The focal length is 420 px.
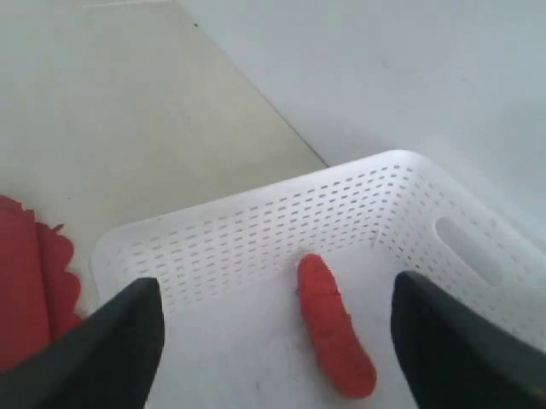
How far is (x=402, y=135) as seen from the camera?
12.46 inches

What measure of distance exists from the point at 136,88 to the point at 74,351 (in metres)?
0.462

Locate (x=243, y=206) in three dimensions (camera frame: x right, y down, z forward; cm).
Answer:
(-1.6, 1.1, 24.7)

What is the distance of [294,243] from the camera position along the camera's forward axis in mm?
292

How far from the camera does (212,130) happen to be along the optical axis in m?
0.448

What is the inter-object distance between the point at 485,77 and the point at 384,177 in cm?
8.6

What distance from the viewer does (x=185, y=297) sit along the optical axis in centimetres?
26.3

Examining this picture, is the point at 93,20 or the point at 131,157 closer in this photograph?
the point at 131,157

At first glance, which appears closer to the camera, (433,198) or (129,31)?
(433,198)

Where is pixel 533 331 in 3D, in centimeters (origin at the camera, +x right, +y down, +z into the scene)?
(13.5, 7.4, 21.9)

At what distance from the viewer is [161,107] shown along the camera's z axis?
1.555 ft

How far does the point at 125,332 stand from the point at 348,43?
307 millimetres

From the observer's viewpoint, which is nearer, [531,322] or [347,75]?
[531,322]

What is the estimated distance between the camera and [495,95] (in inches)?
9.52

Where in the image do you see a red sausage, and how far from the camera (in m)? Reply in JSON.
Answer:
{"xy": [334, 328], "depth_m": 0.269}

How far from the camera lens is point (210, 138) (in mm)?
438

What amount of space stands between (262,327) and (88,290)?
0.408 ft

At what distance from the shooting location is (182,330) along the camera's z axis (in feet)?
0.893
